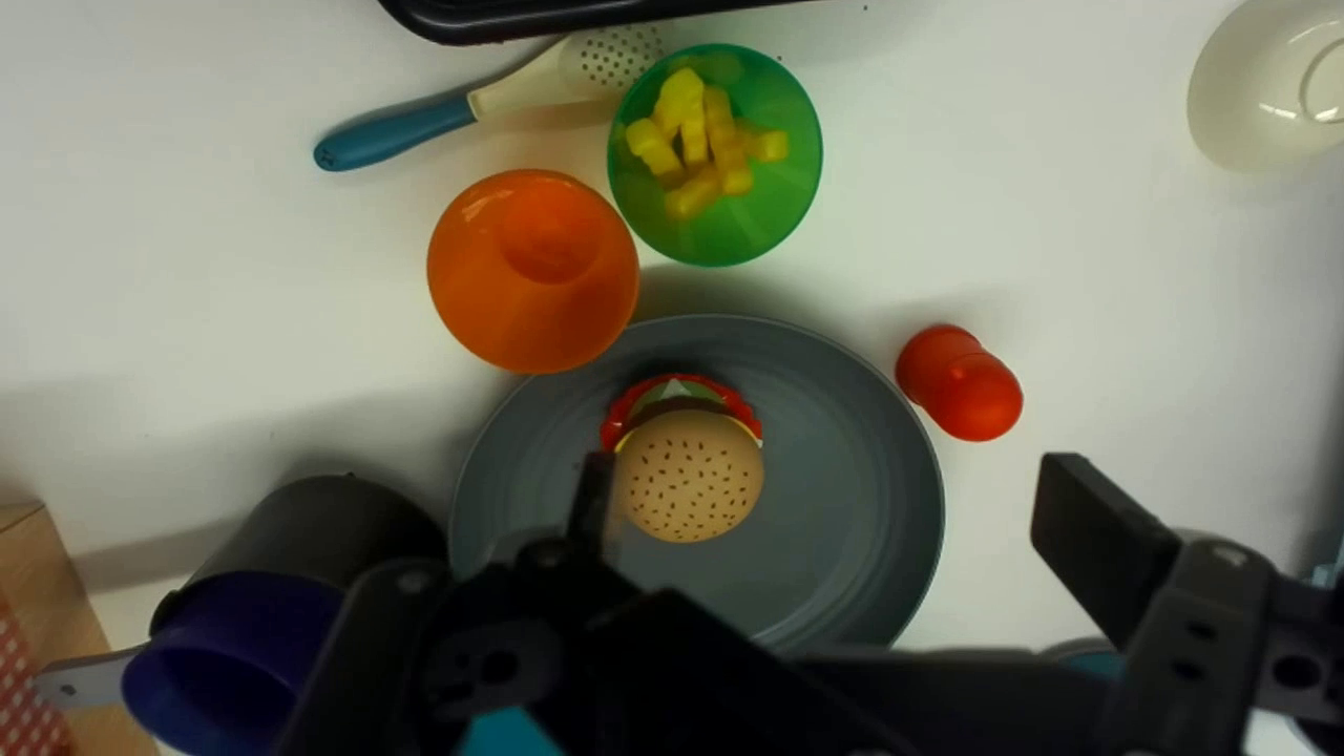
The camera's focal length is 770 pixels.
How far does the burger lie from the point of view of this shot?
A: 13.2 inches B: 27.3 inches
=> A
With the gripper opened to 0.9 inches, will the red bottle-like toy fit between the fingers?
A: Yes B: No
=> B
Not the pixel distance, the real one: how far is the red bottle-like toy at pixel <961, 382> from the green cup at pixel <713, 159>?
A: 5.9 inches B: 8.7 inches
=> A
How far off is the burger at pixel <689, 478> from the orange cup at pixel <533, 271>?
A: 4.8 inches B: 8.6 inches C: 15.4 inches
=> A
